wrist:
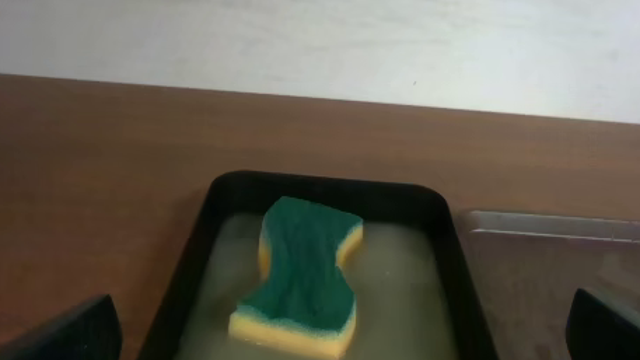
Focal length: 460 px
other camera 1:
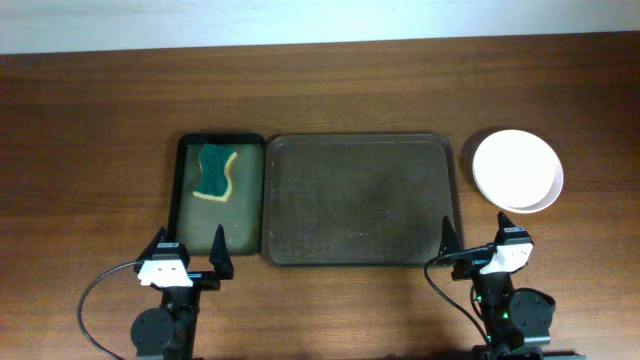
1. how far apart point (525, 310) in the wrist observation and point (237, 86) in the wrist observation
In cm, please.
44.8
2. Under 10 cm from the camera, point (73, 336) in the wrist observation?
Yes
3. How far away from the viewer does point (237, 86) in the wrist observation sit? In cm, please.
61.4
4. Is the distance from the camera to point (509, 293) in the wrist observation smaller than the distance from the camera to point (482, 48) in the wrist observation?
Yes
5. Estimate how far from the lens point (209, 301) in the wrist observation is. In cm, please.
30.9
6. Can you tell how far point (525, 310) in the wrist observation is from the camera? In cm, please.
32.2
